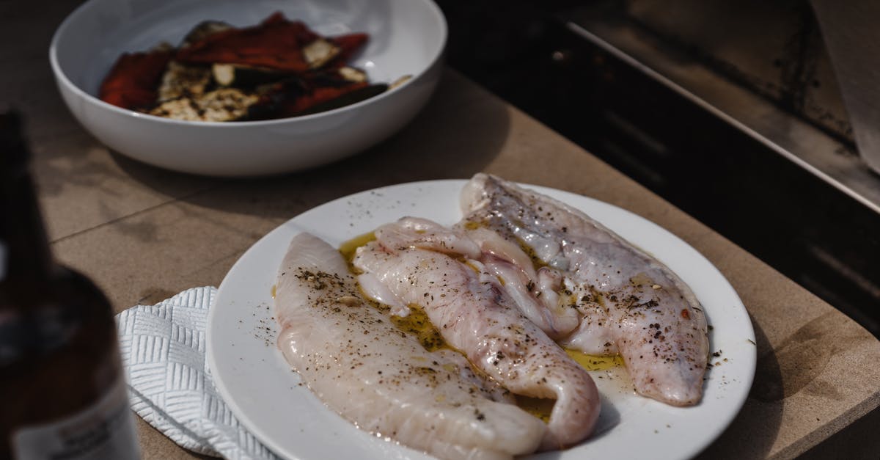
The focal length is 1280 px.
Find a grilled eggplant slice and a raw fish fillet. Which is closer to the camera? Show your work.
Grilled eggplant slice: at (208, 106), depth: about 74.5 cm
Raw fish fillet: at (480, 320), depth: about 59.8 cm
Depths: 59.8 < 74.5
Closer to the camera: raw fish fillet
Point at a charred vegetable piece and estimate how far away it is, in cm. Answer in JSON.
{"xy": [254, 47], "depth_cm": 80.9}
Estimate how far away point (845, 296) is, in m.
0.797
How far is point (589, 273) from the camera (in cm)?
63.7
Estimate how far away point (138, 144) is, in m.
0.712
